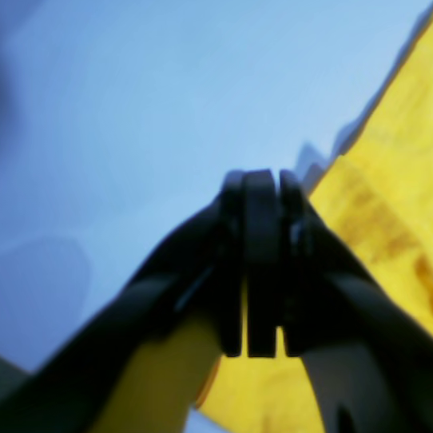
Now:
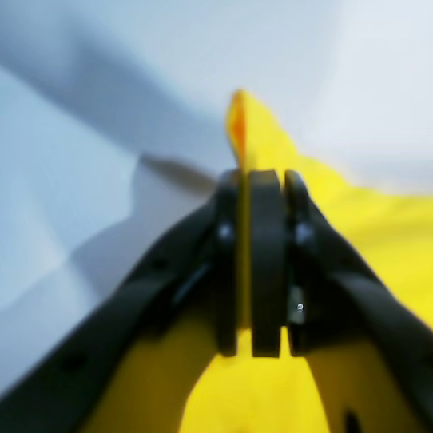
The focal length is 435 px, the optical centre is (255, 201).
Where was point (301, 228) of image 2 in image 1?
on the gripper
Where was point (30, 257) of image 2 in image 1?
out of view
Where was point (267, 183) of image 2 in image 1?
on the gripper
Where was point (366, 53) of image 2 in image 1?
out of view
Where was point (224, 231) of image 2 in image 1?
on the gripper
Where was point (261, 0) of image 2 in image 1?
out of view
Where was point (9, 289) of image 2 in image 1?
out of view
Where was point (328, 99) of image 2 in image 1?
out of view
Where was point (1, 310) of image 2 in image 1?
out of view
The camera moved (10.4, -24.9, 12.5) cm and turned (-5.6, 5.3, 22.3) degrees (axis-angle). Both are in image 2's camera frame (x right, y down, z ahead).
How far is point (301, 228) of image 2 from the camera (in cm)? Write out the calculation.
Same point in image 1: it moves with the camera, so can't triangulate
Depth by eye ≈ 9.3 cm
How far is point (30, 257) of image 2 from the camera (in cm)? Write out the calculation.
Same point in image 1: out of view, so can't triangulate
Depth by eye ≈ 16.6 cm
